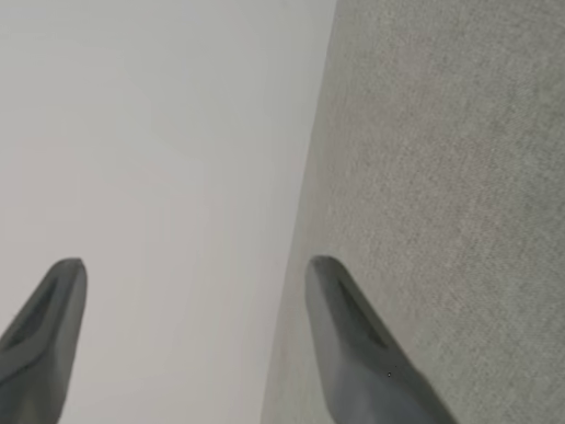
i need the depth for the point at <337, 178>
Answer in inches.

14.0 inches

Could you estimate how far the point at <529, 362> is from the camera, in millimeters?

193 millimeters

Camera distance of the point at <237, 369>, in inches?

28.7 inches

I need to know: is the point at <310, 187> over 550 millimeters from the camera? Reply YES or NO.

NO

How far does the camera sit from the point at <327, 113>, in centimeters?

39.2 centimeters

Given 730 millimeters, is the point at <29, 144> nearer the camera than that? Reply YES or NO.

YES

